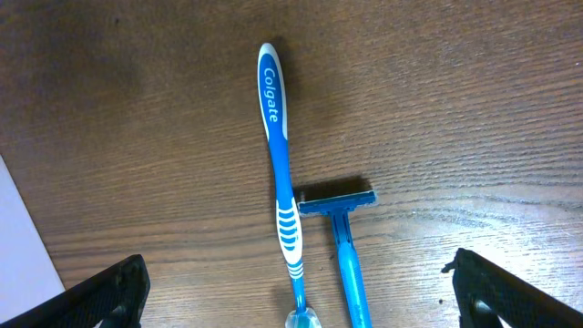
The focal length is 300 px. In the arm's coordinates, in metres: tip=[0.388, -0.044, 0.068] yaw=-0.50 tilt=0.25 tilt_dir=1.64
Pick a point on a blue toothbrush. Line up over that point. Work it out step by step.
Blue toothbrush: pixel (292, 247)
Going straight down, the gripper lands at: (306, 202)
Error right in the picture: about -0.007 m
Error up in the picture: about -0.025 m
Picture right, in the arm's axes = (cos(yaw), sin(yaw)) = (cos(-0.50), sin(-0.50)) = (0.878, -0.479)
Picture up, in the arm's axes = (-sin(yaw), cos(yaw)) = (0.479, 0.878)
Move = error right * picture right + error up * picture up = -0.007 * (0.878, -0.479) + (-0.025) * (0.479, 0.878) = (-0.018, -0.019) m
Goal = tip + move = (0.388, -0.044) + (-0.018, -0.019) = (0.370, -0.063) m
Length of the move = sqrt((-0.018)^2 + (-0.019)^2) = 0.026 m
Already lined up (within 0.02 m)? 0.026 >= 0.02, so no
